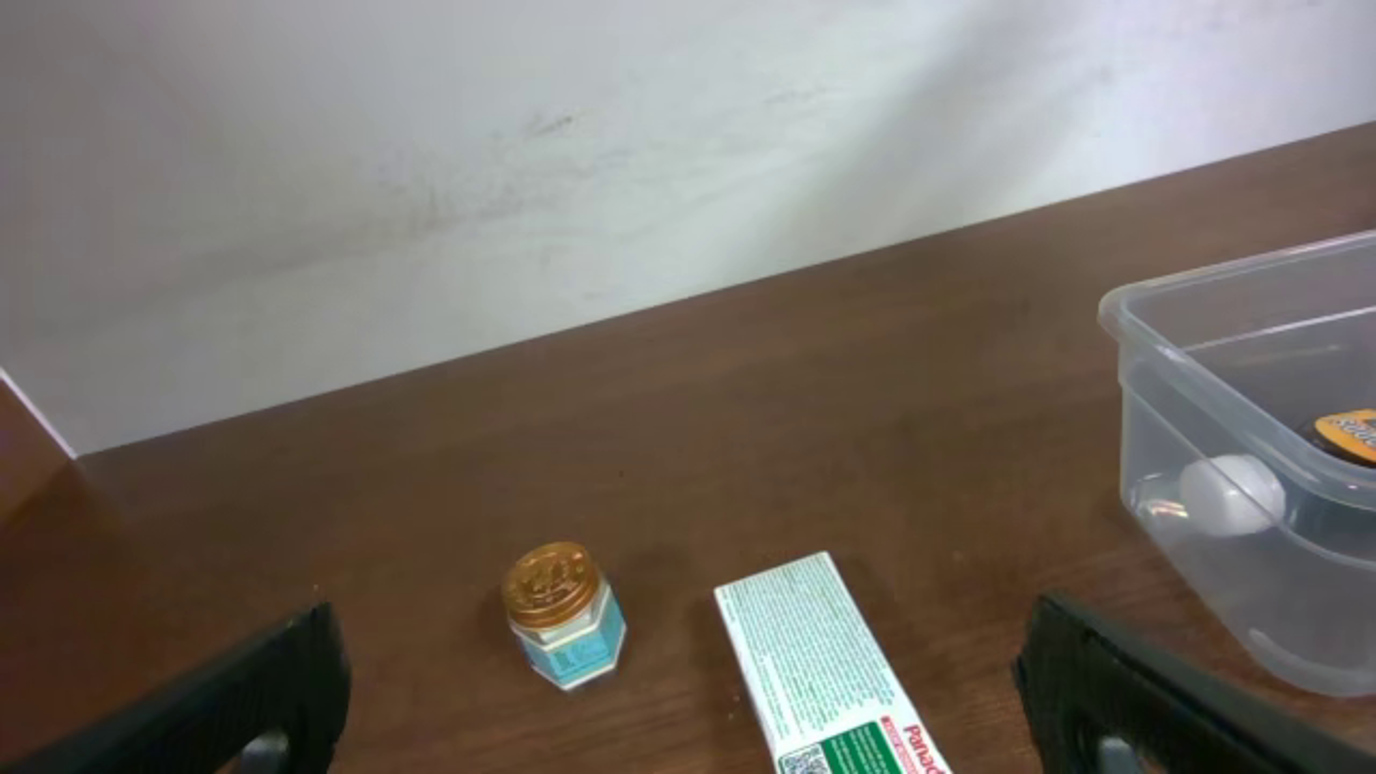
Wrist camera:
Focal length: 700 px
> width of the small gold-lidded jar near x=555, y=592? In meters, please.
Something like 0.040 m.
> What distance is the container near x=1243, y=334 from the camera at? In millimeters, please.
It's 279 mm away.
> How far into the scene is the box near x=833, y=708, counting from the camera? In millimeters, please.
That's 228 mm.
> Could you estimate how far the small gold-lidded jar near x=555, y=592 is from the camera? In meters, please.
It's roughly 0.279 m from the lens.
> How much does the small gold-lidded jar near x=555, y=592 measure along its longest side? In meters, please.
About 0.059 m.
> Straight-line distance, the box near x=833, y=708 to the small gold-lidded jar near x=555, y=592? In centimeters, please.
Approximately 11.5 cm.
